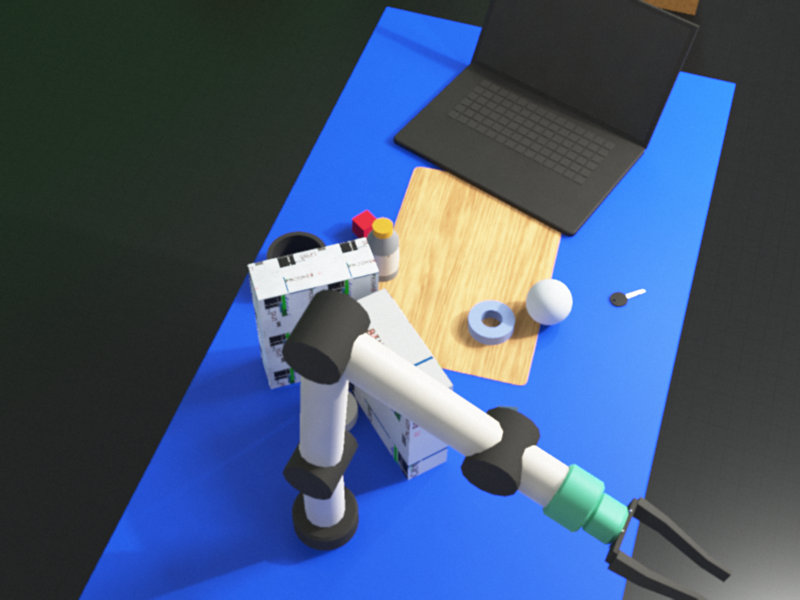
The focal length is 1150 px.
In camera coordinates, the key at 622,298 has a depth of 6ft.
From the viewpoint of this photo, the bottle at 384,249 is 6ft away.
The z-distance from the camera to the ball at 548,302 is 5ft.
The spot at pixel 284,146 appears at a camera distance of 10ft.
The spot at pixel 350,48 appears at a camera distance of 11ft.
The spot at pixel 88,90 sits 11ft from the camera.
